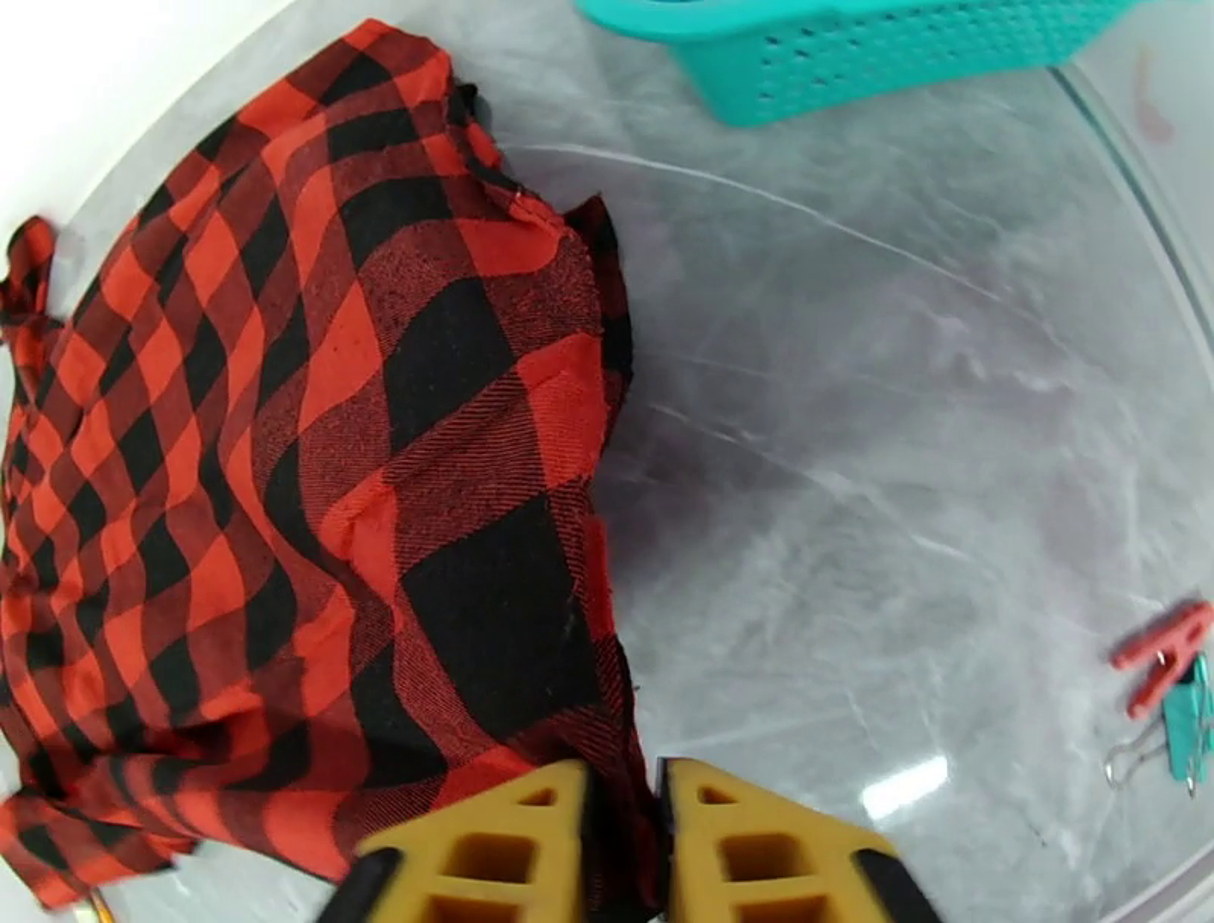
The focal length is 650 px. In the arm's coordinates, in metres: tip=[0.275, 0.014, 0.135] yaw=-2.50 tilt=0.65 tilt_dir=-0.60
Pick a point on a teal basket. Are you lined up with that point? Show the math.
Teal basket: pixel (765, 59)
Where the gripper would land, going straight down: (719, 655)
Error right in the image ≈ 0.030 m
Error up in the image ≈ 0.189 m
Image right, in the arm's axes = (cos(yaw), sin(yaw)) = (cos(-2.50), sin(-2.50)) = (-0.801, -0.598)
Image up, in the arm's axes = (-sin(yaw), cos(yaw)) = (0.598, -0.801)
Move = error right · image right + error up · image up = 0.030 · (-0.801, -0.598) + 0.189 · (0.598, -0.801) = (0.089, -0.169) m
Goal = tip + move = (0.275, 0.014) + (0.089, -0.169) = (0.364, -0.155) m
Length of the move = √(0.089² + (-0.169)²) = 0.191 m
Lined up (within 0.02 m)? 0.191 ≥ 0.02, so no
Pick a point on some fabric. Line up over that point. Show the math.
Fabric: pixel (305, 603)
Where the gripper would land, going straight down: (719, 655)
Error right in the image ≈ -0.154 m
Error up in the image ≈ 0.014 m
Image right, in the arm's axes = (cos(yaw), sin(yaw)) = (cos(-2.50), sin(-2.50)) = (-0.801, -0.598)
Image up, in the arm's axes = (-sin(yaw), cos(yaw)) = (0.598, -0.801)
Move = error right · image right + error up · image up = -0.154 · (-0.801, -0.598) + 0.014 · (0.598, -0.801) = (0.132, 0.081) m
Goal = tip + move = (0.275, 0.014) + (0.132, 0.081) = (0.407, 0.095) m
Length of the move = √(0.132² + 0.081²) = 0.155 m
Lined up to begin with (within 0.02 m)? 0.155 ≥ 0.02, so no
